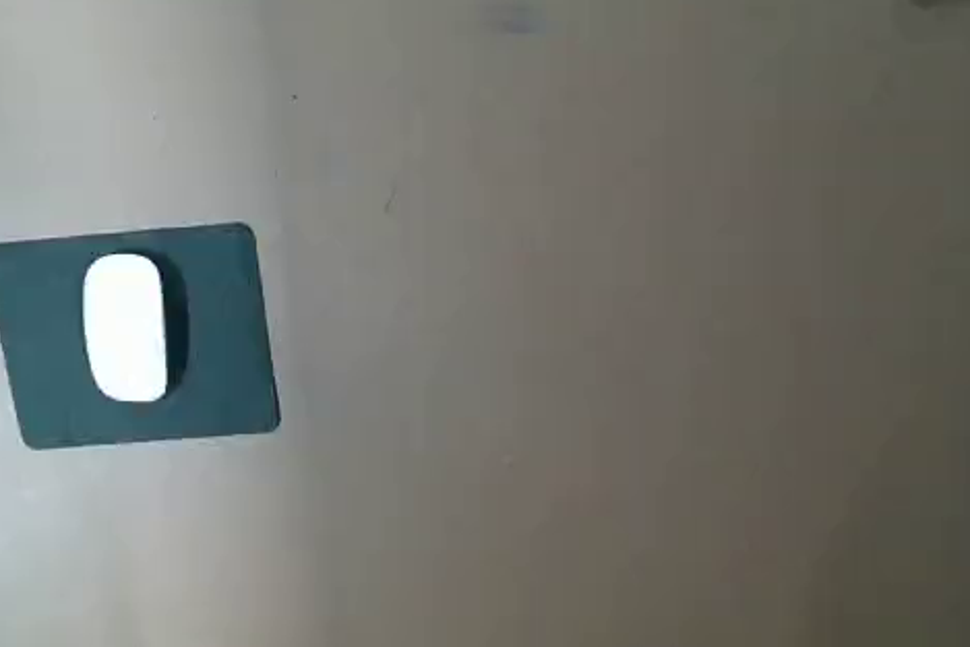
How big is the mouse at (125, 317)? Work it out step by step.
True size ≈ 11.0 cm
Endpoints: (125, 255), (125, 399)
Size in the image = 399 − 255 = 144 px
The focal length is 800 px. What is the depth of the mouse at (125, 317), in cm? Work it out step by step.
Depth = focal length × true size / size in the image = 800 × 11.0 / 144 = 61.1 cm
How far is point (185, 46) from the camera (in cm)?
56.6
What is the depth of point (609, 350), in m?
0.619
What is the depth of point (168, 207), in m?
0.594
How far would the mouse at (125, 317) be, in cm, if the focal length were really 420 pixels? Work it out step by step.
Depth = focal length × true size / size in the image = 420 × 11.0 / 144 = 32.1 cm
